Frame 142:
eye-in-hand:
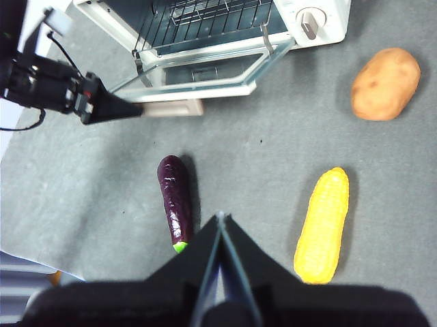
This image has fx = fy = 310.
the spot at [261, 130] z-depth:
459 millimeters.
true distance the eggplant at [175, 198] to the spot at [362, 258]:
258 millimeters.
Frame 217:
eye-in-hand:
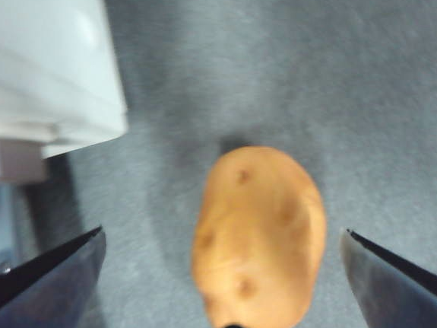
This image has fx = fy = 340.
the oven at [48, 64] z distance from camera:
128 millimeters.
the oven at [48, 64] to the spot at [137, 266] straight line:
129 millimeters.
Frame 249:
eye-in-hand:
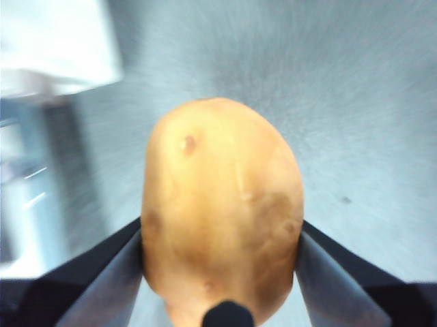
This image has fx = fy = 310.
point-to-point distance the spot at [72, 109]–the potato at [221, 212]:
217 millimeters.
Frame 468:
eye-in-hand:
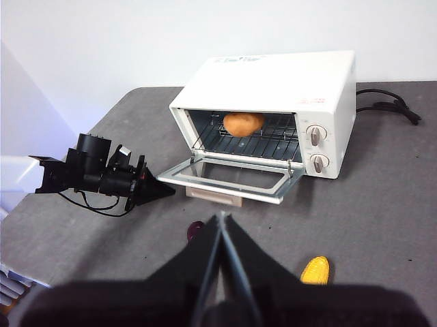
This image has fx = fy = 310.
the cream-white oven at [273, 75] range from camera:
647 millimeters.
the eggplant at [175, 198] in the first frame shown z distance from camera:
456 millimeters.
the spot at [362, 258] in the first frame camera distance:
337 millimeters.
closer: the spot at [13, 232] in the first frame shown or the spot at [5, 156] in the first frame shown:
The spot at [13, 232] in the first frame shown.
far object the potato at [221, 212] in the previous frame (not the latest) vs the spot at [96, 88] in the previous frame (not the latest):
The spot at [96, 88] in the previous frame (not the latest).
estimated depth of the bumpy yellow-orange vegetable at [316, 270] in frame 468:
508 millimeters.
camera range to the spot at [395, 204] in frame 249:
238 millimeters.
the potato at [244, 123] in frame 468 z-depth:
656 millimeters.
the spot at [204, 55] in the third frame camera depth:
247 millimeters.
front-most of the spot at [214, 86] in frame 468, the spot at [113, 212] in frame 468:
The spot at [214, 86] in frame 468.
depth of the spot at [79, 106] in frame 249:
256 millimeters.
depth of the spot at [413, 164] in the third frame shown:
236 millimeters.
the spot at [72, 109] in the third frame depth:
256 millimeters.
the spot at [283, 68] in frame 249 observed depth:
242 millimeters.
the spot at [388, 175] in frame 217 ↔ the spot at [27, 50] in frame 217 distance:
180 millimeters.
